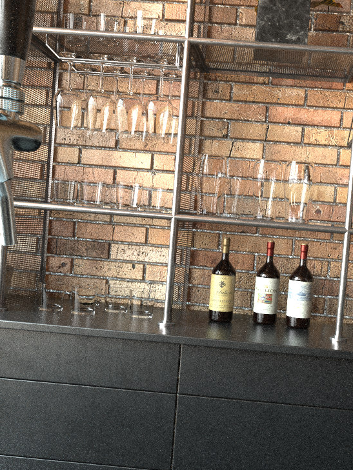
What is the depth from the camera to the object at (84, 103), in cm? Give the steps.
Edges: (100, 69), (91, 130)
Physical size across the line of sight ≈ 22.6 cm
Apparent size = √((100 - 91)² + (130 - 69)²) = 62 px
Focal length ≈ 570 px
Depth = focal length · physical size / apparent size = 570 · 22.6 / 62 = 207.8 cm
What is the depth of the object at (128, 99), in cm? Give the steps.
Edges: (130, 61), (130, 135)
Physical size across the line of sight ≈ 24.7 cm
Apparent size = 135 - 61 = 74 px
Depth = focal length · physical size / apparent size = 570 · 24.7 / 74 = 190.3 cm
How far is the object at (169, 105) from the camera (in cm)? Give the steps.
Edges: (170, 77), (164, 138)
Physical size across the line of sight ≈ 22.5 cm
Apparent size = √((170 - 164)² + (138 - 77)²) = 61 px
Depth = focal length · physical size / apparent size = 570 · 22.5 / 61 = 210.2 cm
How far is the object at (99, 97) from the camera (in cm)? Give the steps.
Edges: (106, 59), (103, 133)
Physical size across the line of sight ≈ 24.9 cm
Apparent size = √((106 - 103)² + (133 - 59)²) = 74 px
Depth = focal length · physical size / apparent size = 570 · 24.9 / 74 = 191.8 cm
